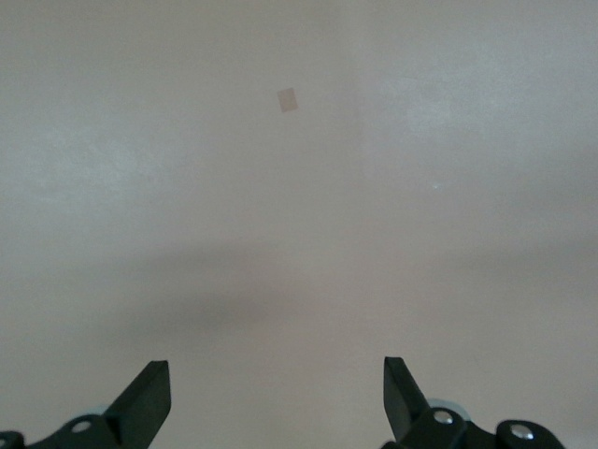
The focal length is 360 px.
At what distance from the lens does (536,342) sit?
1.808 ft

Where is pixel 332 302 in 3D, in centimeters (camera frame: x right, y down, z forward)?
(4.6, 11.3, 55.4)

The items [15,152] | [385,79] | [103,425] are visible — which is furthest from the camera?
[15,152]

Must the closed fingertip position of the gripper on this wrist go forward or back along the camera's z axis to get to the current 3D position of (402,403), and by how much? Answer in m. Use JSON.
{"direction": "back", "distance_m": 0.044}

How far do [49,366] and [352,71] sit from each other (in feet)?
2.18

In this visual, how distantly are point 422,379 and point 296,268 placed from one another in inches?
10.49

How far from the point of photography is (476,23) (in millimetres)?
486

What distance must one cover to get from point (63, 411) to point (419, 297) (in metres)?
0.61

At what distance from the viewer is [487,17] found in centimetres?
48.4

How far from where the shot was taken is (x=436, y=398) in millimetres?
572

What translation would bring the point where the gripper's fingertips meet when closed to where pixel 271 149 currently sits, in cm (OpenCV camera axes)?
(-3.4, -17.7, 35.9)

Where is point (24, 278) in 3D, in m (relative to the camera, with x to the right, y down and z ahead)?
(-0.439, 0.079, 0.568)

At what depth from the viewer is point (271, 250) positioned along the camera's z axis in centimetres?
54.6

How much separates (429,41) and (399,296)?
1.193 ft

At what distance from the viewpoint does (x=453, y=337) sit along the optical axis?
1.821 feet

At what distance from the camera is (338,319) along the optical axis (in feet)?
1.83

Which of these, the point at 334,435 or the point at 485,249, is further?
the point at 334,435

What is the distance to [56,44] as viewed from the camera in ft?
1.68

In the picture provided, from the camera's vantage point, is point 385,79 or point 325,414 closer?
point 385,79

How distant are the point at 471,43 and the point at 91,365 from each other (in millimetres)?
753

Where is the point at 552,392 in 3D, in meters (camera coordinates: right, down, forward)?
(0.393, 0.256, 0.562)

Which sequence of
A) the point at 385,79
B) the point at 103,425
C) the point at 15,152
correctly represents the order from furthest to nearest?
the point at 15,152 > the point at 385,79 > the point at 103,425

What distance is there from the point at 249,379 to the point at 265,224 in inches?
9.98

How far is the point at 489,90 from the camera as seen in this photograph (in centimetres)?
49.9

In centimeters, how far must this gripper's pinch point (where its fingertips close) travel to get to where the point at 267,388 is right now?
46.2

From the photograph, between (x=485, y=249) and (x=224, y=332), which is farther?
(x=224, y=332)

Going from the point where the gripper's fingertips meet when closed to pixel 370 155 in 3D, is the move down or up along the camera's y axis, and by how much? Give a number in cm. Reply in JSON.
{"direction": "up", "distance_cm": 16.7}
